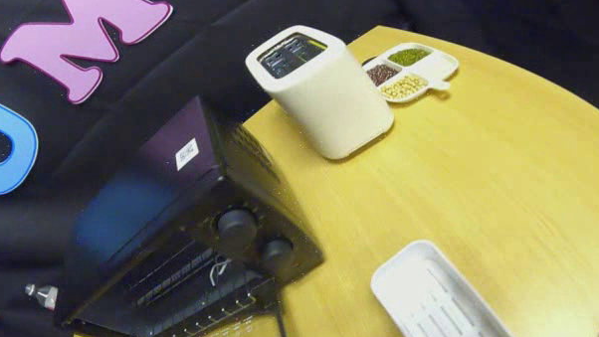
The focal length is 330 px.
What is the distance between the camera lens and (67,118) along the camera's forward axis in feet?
2.175

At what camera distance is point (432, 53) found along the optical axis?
50.9cm

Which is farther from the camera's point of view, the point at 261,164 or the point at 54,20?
the point at 54,20

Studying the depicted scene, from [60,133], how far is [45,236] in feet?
1.201

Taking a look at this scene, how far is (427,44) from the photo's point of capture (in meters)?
0.561

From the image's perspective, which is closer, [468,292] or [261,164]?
[468,292]

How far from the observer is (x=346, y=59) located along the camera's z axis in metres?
0.376

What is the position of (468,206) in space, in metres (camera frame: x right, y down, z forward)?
(0.188, 0.034, 0.324)

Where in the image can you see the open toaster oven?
(190, 253)

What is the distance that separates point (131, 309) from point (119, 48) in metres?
0.665

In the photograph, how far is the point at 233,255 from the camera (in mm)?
303

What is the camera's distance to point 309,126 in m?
0.427

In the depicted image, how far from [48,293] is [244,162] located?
2.009 feet

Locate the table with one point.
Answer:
(548,169)

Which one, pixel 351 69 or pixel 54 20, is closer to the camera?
pixel 351 69

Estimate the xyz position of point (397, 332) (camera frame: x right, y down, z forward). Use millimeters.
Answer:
(104, 169, 266)

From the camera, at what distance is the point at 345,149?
1.471ft

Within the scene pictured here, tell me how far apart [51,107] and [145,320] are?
641mm

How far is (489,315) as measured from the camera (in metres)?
0.216
